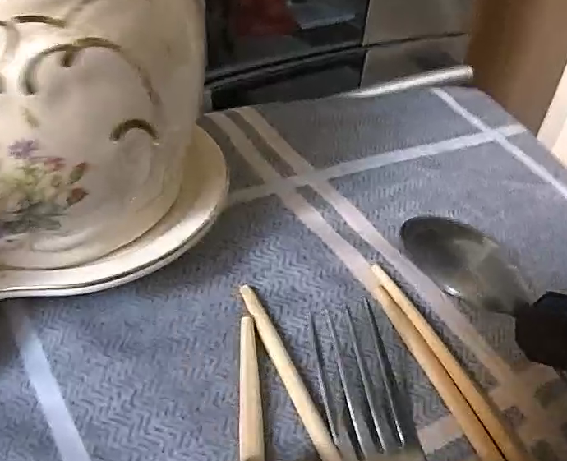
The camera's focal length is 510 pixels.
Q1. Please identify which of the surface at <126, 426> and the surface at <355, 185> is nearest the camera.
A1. surface at <126, 426>

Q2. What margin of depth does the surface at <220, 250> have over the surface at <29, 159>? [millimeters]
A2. 76

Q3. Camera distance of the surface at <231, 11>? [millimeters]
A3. 395

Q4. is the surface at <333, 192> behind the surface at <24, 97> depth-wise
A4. Yes.

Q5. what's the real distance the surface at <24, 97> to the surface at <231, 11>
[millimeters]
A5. 341

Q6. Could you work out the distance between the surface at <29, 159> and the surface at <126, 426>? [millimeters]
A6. 76

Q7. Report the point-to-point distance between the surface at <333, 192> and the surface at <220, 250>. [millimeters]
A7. 55

